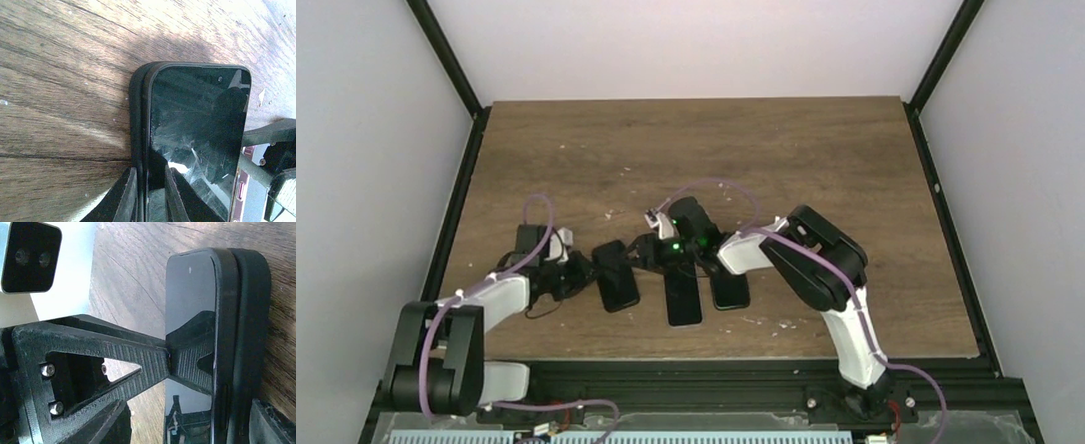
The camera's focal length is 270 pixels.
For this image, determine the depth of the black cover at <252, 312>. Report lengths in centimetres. Approximately 8.9 cm
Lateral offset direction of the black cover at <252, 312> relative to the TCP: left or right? Right
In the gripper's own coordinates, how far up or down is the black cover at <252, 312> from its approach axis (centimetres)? 3.6 cm up
